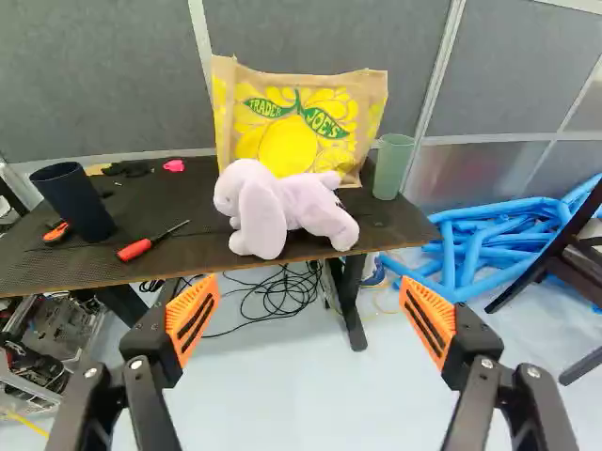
The photo places the lilac plush rabbit seen at (282, 211) at a depth of 43.4 centimetres.
The depth of the surface at (117, 358) is 91.4 centimetres.
The vector from the red screwdriver seen at (141, 247) to the green cup seen at (392, 165) has a length of 63.8 centimetres.
